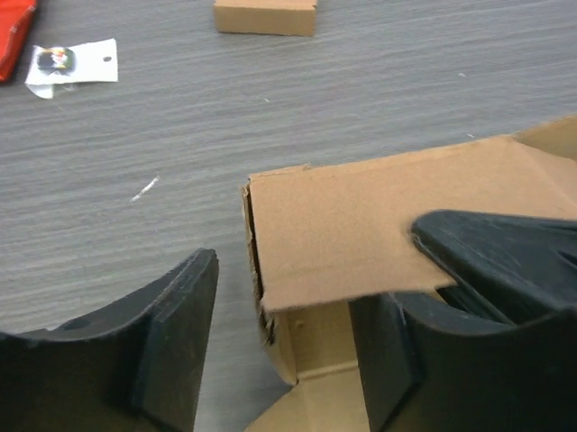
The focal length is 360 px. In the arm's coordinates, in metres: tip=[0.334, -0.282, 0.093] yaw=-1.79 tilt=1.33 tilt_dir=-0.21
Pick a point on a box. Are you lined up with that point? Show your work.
Box: pixel (259, 17)
Spot straight below the gripper: (281, 261)
Gap right in the picture ≈ -0.020 m
Gap up in the picture ≈ 0.222 m
Picture right, in the arm's axes = (cos(yaw), sin(yaw)) = (cos(-1.79), sin(-1.79)) = (-0.217, -0.976)
Picture up, in the arm's axes = (-sin(yaw), cos(yaw)) = (0.976, -0.217)
Move = gap right × picture right + gap up × picture up = -0.020 × (-0.217, -0.976) + 0.222 × (0.976, -0.217) = (0.221, -0.029) m
Target = tip + move = (0.334, -0.282) + (0.221, -0.029) = (0.555, -0.311) m
Length of the move = √(0.221² + (-0.029)²) = 0.223 m
Lined up (within 0.02 m)? 0.223 ≥ 0.02, so no
